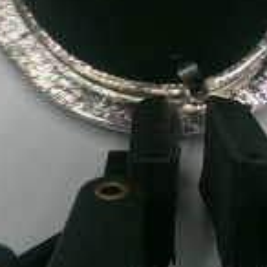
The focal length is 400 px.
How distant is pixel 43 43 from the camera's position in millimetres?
134

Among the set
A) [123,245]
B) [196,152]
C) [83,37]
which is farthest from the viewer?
[83,37]

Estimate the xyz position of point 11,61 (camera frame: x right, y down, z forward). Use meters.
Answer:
(-0.040, -0.024, 0.134)

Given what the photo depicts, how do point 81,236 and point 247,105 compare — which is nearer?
point 81,236

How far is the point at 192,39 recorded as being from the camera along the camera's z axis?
129 mm

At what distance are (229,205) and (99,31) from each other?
7.9 cm

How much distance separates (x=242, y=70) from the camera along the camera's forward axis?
126 millimetres

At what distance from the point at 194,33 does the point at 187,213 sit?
59 mm

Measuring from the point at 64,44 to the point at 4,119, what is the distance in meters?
0.03

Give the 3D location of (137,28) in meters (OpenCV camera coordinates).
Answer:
(0.002, -0.034, 0.130)

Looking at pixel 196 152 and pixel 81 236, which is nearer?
pixel 81 236

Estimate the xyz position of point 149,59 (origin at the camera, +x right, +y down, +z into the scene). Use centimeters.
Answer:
(0.5, -2.3, 12.5)

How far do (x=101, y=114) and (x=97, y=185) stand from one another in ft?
0.16

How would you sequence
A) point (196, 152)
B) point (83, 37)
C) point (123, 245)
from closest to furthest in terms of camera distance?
point (123, 245) < point (196, 152) < point (83, 37)

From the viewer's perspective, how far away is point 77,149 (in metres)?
0.12

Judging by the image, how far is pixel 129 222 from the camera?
65 mm

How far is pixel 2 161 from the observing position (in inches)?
4.66

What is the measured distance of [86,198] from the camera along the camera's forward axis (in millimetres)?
71

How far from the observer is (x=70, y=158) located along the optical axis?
0.385ft

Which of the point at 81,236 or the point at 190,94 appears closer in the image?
the point at 81,236

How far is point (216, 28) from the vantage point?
0.13m

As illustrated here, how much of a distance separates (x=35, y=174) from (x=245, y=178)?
64 millimetres

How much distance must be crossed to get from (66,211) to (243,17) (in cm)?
8.5
